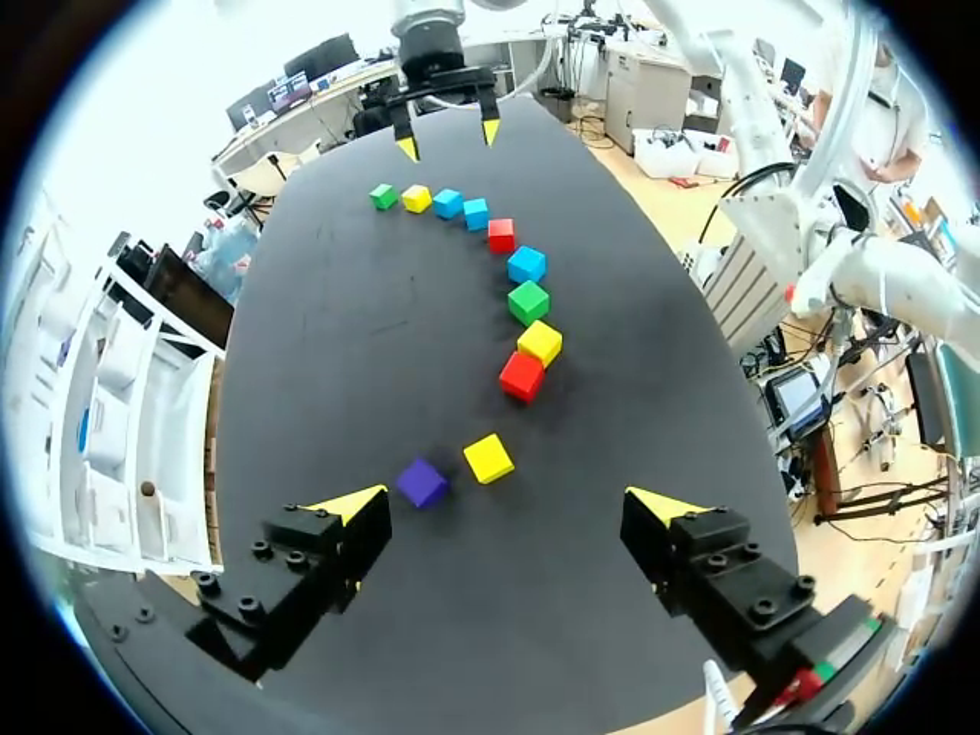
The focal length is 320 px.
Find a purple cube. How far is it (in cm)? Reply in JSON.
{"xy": [421, 483], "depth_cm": 25.4}
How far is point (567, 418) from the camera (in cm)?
29.3
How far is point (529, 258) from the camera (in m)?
0.335
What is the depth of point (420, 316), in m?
0.355
